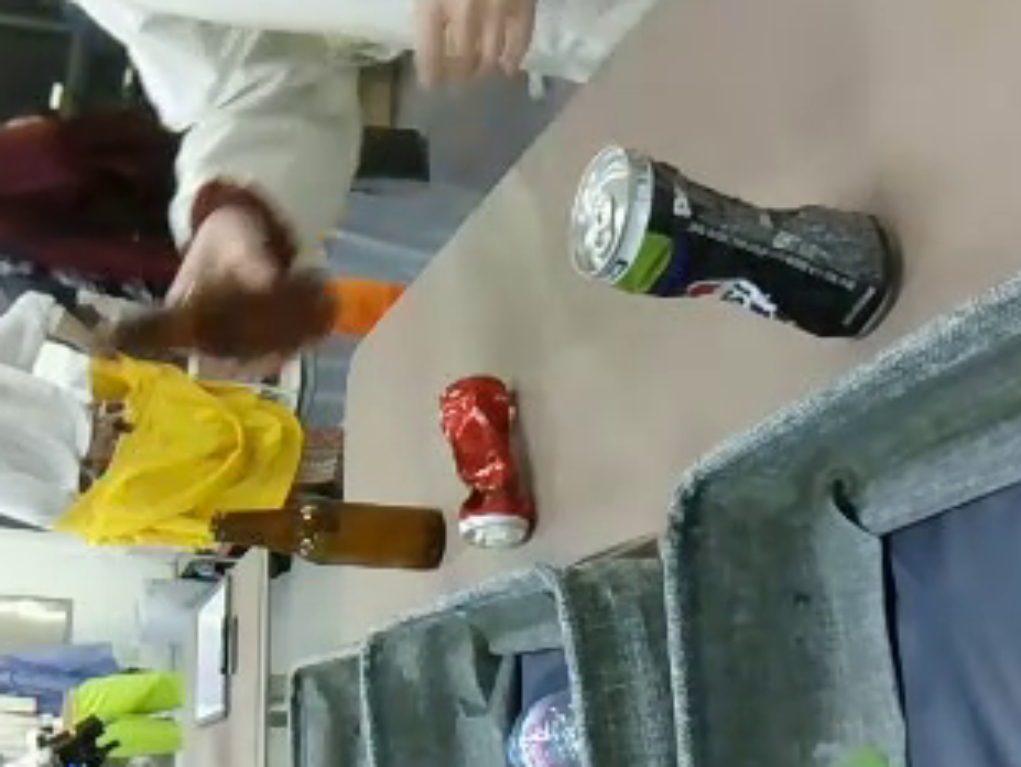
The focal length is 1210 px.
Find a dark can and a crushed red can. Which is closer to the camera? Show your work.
Dark can: at (659, 236), depth ≈ 44.8 cm
Crushed red can: at (497, 517), depth ≈ 82.6 cm
Comparison: 44.8 < 82.6
Answer: dark can
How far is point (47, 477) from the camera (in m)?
2.634
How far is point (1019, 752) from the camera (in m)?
0.391
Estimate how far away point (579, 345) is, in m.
0.780
